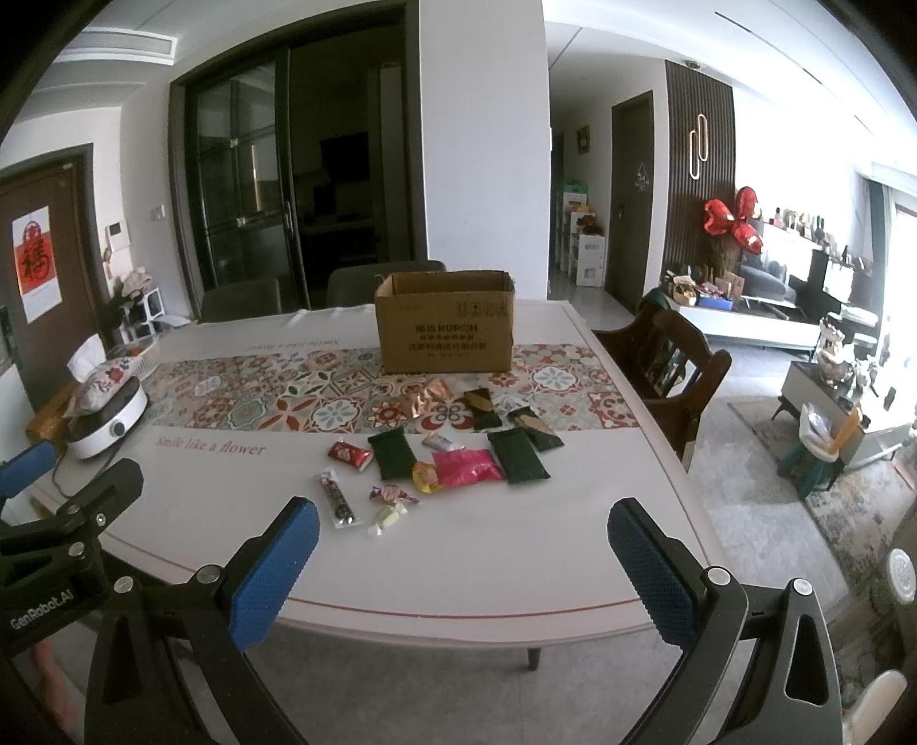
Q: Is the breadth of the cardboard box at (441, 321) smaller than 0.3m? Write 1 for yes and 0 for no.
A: 1
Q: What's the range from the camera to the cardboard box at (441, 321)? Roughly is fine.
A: 57cm.
